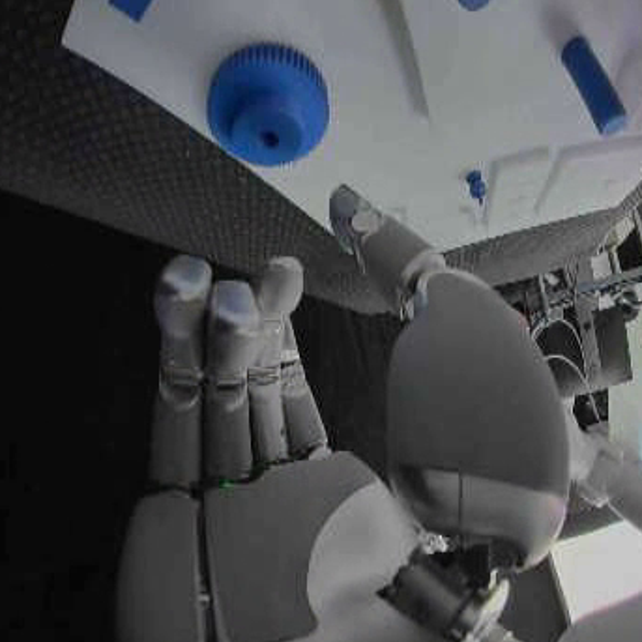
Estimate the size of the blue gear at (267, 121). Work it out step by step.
True size ~ 4.5 cm
Edges: (267, 45), (267, 165)
Apparent size = 165 - 45 = 120 px
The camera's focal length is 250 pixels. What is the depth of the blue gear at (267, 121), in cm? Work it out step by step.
Depth = focal length * true size / apparent size = 250 * 4.5 / 120 = 9.4 cm
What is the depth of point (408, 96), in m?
0.112
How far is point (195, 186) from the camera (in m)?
0.161
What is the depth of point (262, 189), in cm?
18.1
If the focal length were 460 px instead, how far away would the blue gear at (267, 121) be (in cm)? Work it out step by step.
Depth = focal length * true size / apparent size = 460 * 4.5 / 120 = 17.2 cm
